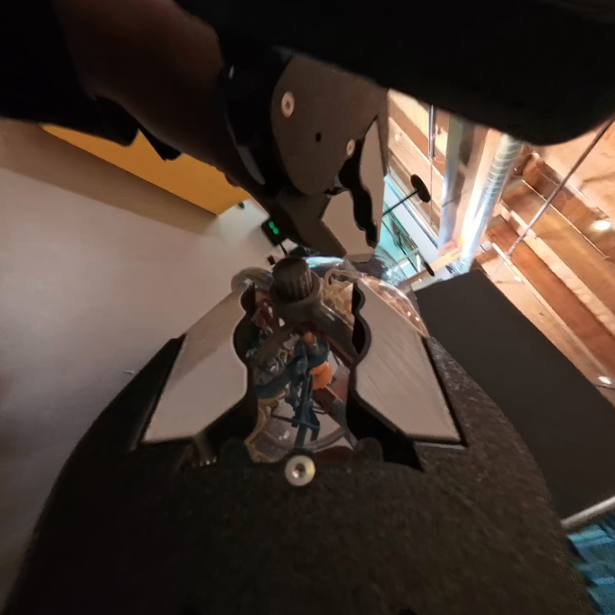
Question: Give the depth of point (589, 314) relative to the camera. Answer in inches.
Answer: It's about 166.9 inches away.

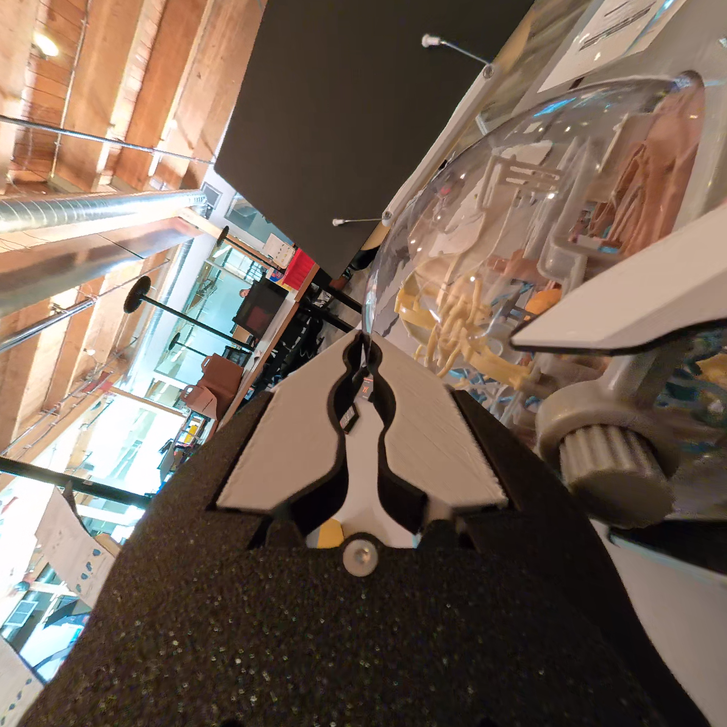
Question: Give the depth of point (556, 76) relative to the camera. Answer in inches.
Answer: It's about 20.1 inches away.

